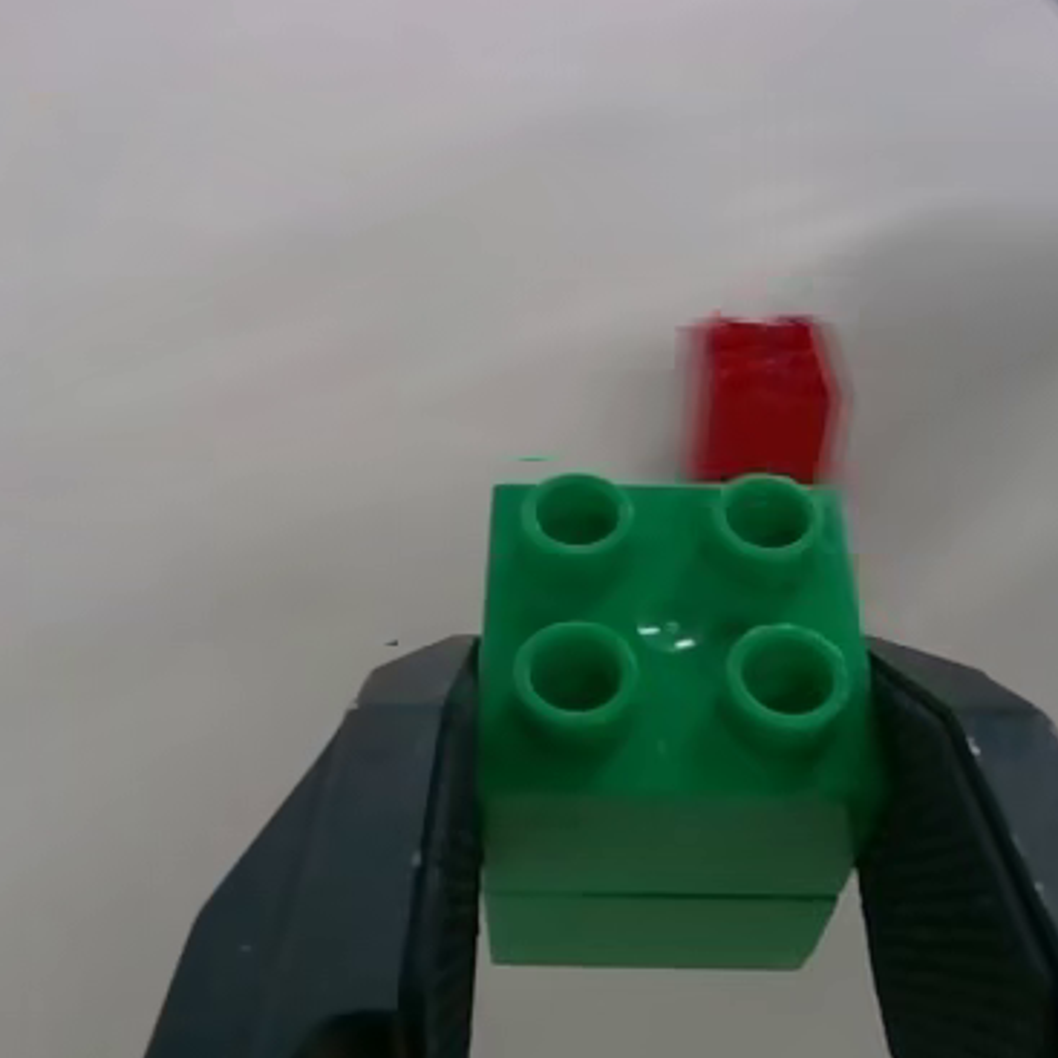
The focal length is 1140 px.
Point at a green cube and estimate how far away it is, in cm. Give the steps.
Pixel: (673, 704)
Edges: (479, 718), (863, 724)
Size in the image = sqrt((863 - 479)^2 + (724 - 718)^2) = 384 px
Real size: about 3.0 cm
Distance from the camera = focal length * real size / size in the image = 1140 * 3.0 / 384 = 8.9 cm
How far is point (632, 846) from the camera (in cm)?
9.2
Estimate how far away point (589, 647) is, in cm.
8.9
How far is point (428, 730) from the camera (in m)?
0.078
